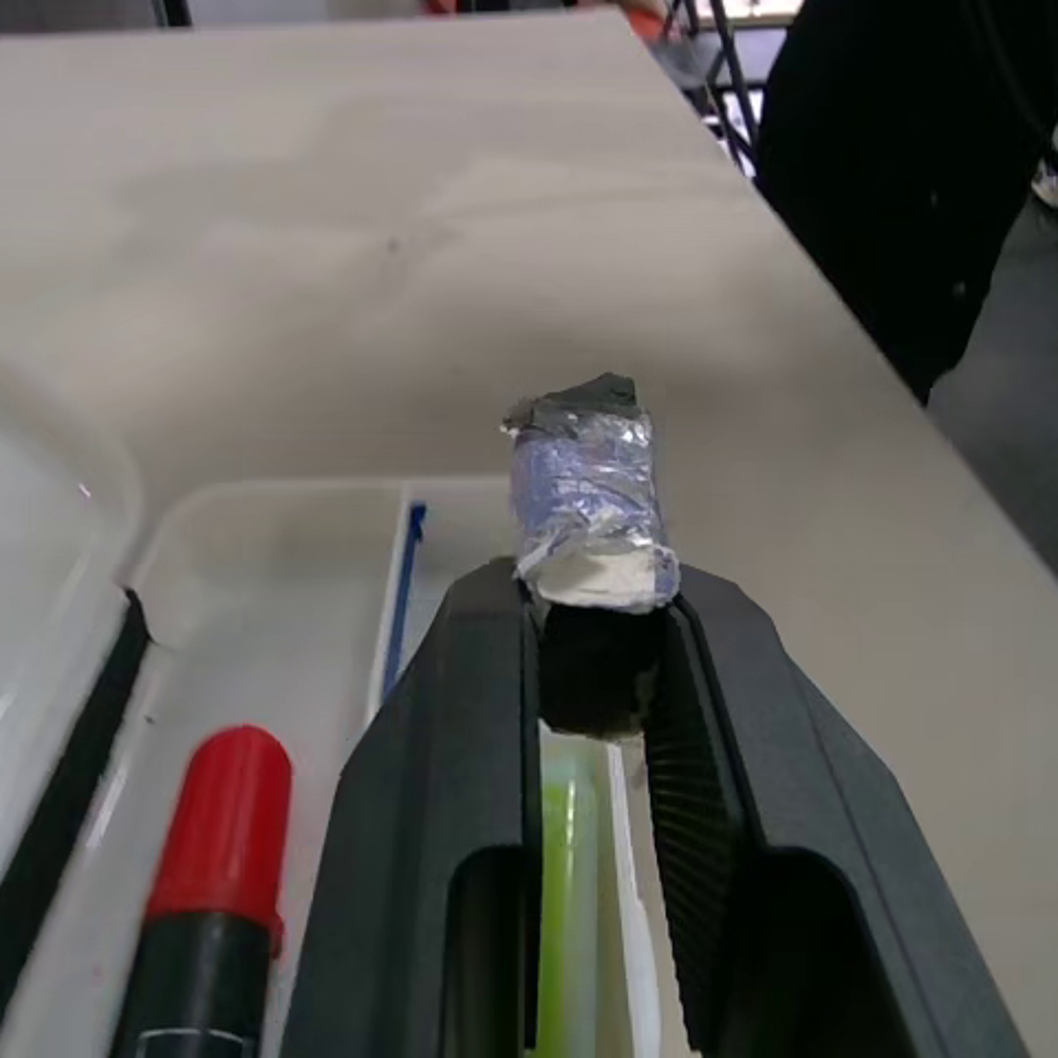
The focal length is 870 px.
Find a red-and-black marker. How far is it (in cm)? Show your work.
Position in the image: (208, 942)
Edge pixels: (154, 884), (276, 915)
Apparent size = sqrt((276 - 154)**2 + (915 - 884)**2) = 126 px
Real size ~ 1.9 cm
Distance from the camera = focal length * real size / apparent size = 870 * 1.9 / 126 = 13.1 cm
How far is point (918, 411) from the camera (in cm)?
24.5
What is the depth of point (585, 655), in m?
0.09
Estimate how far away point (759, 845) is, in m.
0.06
